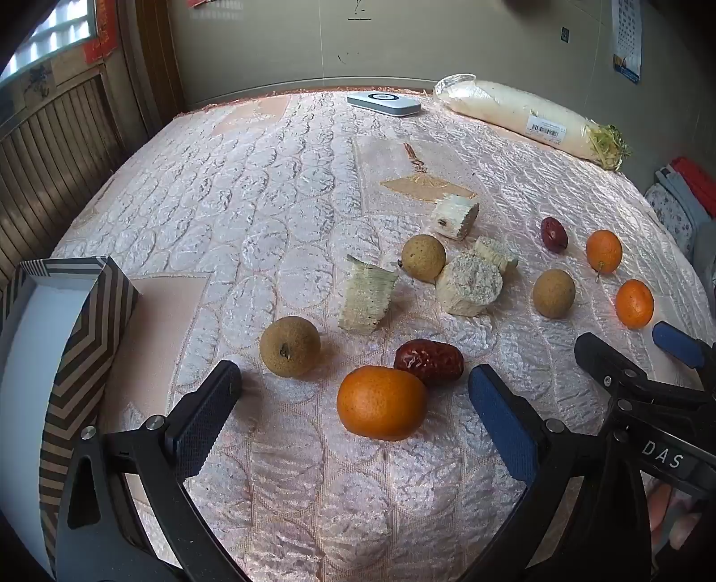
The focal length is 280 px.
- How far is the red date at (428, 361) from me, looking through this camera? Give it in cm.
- 10.2 cm.
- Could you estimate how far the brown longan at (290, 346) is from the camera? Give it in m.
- 0.101 m.
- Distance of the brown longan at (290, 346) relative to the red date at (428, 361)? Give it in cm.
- 5.4 cm.
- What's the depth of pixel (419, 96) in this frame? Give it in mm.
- 366 mm.
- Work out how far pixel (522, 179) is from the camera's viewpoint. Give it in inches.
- 8.6 in.
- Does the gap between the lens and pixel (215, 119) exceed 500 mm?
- No.
